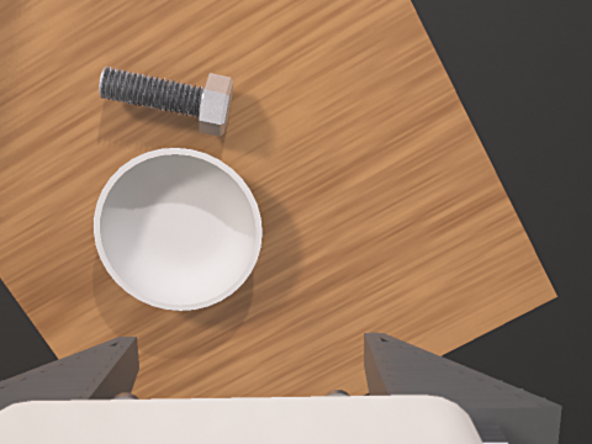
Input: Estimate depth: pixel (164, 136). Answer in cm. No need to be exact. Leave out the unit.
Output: 33
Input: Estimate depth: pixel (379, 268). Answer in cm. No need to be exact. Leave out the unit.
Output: 35
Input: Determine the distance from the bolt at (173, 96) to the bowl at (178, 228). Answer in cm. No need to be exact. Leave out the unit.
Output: 7
